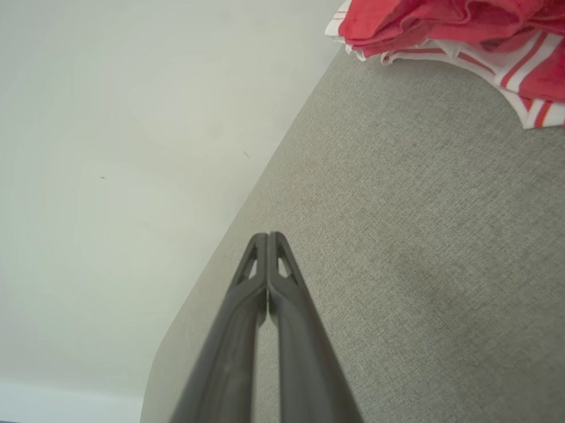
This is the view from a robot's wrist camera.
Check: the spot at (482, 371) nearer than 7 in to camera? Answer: Yes
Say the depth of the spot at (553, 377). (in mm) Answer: 104 mm
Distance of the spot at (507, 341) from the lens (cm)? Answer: 12.1 cm
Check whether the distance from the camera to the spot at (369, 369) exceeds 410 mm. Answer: No
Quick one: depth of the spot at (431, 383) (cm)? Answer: 13.8 cm
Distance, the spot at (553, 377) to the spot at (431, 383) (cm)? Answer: 5.1 cm
